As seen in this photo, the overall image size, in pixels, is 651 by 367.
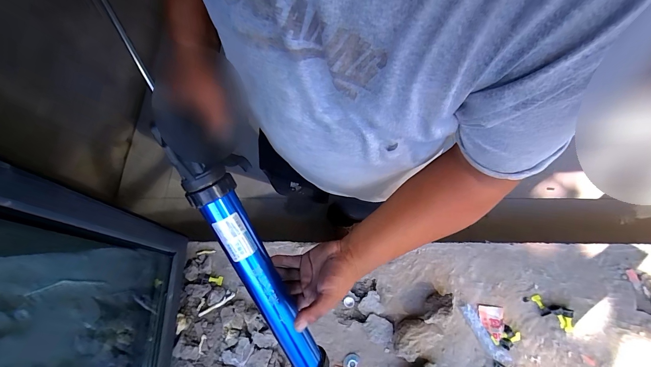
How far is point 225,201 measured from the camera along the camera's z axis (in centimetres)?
38.6

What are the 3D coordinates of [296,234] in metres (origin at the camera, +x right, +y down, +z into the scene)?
(-0.145, 0.253, 1.421)

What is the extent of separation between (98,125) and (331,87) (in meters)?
1.710

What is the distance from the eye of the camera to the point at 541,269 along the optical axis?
0.943m

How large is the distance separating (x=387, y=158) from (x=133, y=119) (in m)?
1.948

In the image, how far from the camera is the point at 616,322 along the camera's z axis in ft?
2.925

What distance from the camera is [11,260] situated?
0.962 metres

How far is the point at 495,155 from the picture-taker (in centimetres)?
31.5

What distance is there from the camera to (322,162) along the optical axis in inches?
17.34

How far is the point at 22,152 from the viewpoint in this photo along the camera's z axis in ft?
3.515

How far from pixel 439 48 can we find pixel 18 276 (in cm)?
137.0

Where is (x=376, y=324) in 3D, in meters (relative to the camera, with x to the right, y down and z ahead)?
(0.154, 0.422, 0.863)

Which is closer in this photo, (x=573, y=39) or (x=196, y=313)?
(x=573, y=39)

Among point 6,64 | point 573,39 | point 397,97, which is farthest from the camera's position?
point 6,64

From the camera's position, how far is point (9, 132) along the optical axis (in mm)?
1024

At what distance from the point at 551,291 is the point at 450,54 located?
1.026 meters

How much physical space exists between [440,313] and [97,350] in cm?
98.2

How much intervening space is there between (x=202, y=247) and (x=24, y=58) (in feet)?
3.536

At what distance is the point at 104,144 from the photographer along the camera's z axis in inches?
61.41

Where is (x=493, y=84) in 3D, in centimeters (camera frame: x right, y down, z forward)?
(13.8, -8.1, 23.7)

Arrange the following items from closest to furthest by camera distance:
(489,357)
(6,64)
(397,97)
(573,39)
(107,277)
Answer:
(573,39), (397,97), (489,357), (107,277), (6,64)

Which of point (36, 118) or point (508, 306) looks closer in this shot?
point (508, 306)

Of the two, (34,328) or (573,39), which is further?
(34,328)
